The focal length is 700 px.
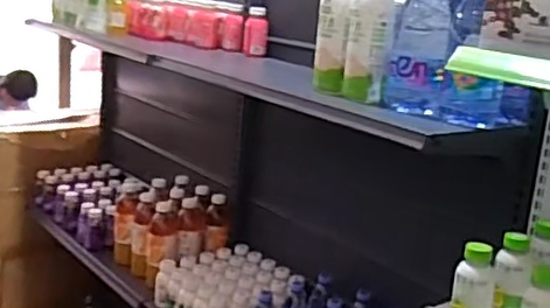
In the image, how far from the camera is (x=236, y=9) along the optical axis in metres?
2.04

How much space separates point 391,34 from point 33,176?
6.293ft

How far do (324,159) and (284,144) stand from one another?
148 millimetres

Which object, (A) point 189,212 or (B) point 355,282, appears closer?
(B) point 355,282

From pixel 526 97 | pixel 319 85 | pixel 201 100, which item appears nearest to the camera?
pixel 526 97

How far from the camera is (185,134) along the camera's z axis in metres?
2.63

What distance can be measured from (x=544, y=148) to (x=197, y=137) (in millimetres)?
1537

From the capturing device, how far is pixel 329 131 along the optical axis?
1.81m

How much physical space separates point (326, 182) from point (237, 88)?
374mm

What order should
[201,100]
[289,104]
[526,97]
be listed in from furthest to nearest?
[201,100], [289,104], [526,97]

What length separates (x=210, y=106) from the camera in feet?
8.26

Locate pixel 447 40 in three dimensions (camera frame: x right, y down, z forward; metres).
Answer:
(0.303, -0.200, 1.213)

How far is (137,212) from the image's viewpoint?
6.908ft

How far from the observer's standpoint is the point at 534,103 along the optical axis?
4.171ft

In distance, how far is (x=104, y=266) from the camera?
2.31 meters

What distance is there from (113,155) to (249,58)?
3.625ft

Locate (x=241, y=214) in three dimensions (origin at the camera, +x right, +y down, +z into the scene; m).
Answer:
(-0.100, 0.178, 2.064)

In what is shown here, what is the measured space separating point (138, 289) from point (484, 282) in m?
1.29

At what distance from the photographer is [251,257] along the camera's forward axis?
203.1cm

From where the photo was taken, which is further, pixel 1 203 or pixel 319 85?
pixel 1 203

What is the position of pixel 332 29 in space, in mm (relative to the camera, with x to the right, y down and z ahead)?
(112, -244, 1363)

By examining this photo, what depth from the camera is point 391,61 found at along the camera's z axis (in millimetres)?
1287

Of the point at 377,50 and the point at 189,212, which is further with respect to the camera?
the point at 189,212
